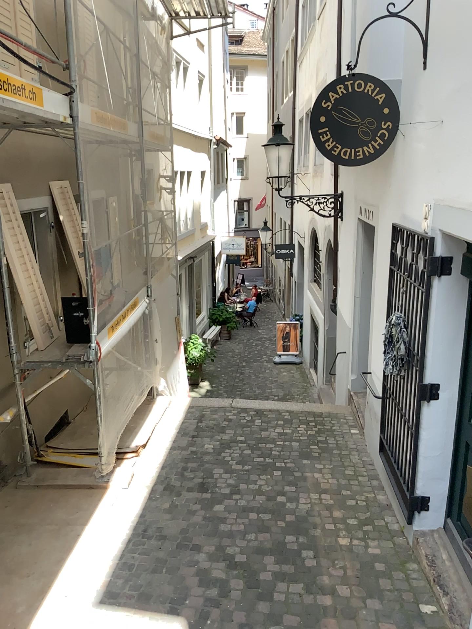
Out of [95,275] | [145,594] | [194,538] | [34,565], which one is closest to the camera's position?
[145,594]

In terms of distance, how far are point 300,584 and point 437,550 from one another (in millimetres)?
990

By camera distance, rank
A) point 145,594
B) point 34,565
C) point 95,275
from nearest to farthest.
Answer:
point 145,594, point 34,565, point 95,275

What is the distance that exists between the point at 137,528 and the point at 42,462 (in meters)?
1.46

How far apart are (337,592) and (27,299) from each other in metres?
3.48

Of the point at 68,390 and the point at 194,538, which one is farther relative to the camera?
the point at 68,390

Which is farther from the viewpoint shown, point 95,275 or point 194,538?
point 95,275

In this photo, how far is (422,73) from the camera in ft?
11.1

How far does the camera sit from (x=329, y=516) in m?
4.24

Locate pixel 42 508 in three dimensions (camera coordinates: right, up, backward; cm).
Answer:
(-159, -160, -428)

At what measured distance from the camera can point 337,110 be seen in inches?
141

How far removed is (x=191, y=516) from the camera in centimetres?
423

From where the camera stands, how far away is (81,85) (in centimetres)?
418

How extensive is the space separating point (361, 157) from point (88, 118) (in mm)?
2299

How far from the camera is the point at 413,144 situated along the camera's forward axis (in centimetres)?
385

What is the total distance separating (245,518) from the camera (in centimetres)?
421

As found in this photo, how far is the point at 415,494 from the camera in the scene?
380 centimetres

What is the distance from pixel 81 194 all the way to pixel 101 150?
43 cm

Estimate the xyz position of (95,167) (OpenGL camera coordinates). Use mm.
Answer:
(-1222, 1262, -4551)

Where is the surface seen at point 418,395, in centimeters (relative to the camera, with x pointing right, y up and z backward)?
(122, -56, -356)

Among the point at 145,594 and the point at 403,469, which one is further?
the point at 403,469

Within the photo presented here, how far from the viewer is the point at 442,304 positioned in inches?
131

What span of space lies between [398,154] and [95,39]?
2710 millimetres
